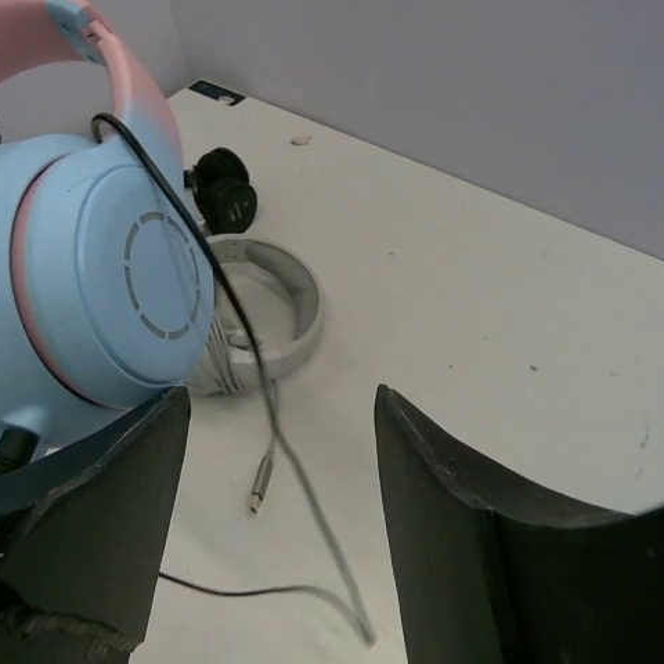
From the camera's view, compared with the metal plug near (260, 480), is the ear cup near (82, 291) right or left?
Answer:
left
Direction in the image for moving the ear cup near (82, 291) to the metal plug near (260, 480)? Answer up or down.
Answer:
down
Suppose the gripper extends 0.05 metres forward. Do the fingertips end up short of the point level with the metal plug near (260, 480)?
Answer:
yes
